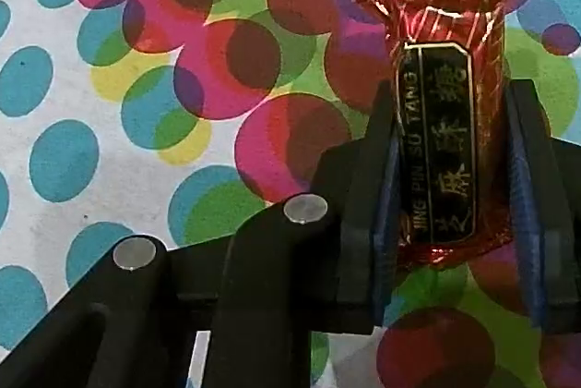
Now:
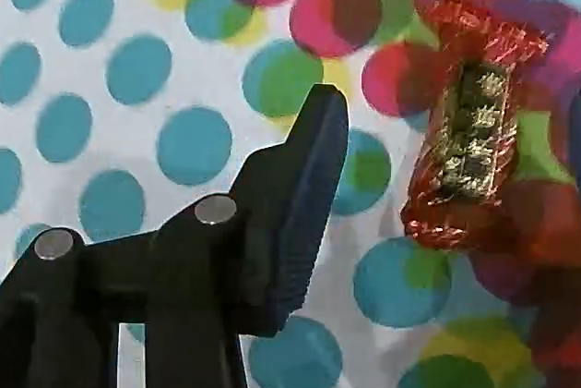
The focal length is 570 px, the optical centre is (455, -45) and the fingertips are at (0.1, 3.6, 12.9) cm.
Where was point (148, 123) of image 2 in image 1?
[61, 228]
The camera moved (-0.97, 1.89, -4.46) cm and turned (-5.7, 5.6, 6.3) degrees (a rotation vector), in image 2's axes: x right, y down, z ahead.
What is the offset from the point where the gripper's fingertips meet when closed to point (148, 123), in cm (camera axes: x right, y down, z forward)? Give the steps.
In image 1: (61, 228)
Lens distortion: too large to triangulate
Estimated depth ≈ 14.8 cm
Right of the camera ≈ -9.3 cm
Down from the camera ≈ 5.0 cm
From the fingertips = (right, down, depth) - fingertips = (-9.3, 5.0, 14.8) - (0.1, 3.6, 12.9) = (-9.4, 1.4, 1.9) cm
If I closed now, would that point be between the fingertips? no
